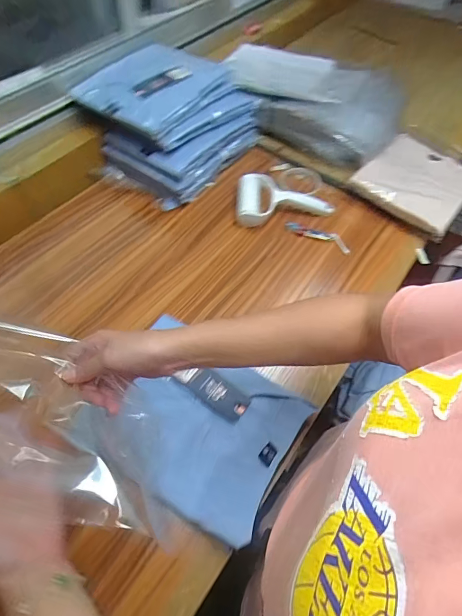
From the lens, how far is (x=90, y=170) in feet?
2.45

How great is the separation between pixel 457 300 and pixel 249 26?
106.5 centimetres

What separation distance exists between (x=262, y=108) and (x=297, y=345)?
642 mm

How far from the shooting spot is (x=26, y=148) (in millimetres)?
670

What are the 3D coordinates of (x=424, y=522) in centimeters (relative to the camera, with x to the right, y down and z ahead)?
(10.0, 11.0, 19.3)

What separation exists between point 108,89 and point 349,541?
31.56 inches

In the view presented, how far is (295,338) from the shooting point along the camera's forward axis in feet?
1.26

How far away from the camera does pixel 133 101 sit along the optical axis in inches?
27.55

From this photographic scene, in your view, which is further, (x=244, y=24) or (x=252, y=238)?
(x=244, y=24)

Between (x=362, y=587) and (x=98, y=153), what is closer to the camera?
(x=362, y=587)

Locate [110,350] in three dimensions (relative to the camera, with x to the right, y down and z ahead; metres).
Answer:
(-0.116, 0.041, 0.360)

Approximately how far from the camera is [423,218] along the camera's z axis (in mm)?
741

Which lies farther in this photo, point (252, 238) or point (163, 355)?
point (252, 238)

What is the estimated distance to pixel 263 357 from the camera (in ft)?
1.29

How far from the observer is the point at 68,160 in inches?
28.00

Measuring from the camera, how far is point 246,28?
101.8cm

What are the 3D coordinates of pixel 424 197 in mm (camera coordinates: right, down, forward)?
(389, -222, 751)

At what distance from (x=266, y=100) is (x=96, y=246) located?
1.603ft

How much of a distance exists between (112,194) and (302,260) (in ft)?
1.29

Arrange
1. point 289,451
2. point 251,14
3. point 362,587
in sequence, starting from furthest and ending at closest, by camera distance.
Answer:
point 251,14
point 289,451
point 362,587

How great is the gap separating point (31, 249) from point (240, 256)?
0.37 metres

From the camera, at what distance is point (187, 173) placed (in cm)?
72.3

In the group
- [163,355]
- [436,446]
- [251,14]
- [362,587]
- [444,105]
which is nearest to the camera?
[362,587]
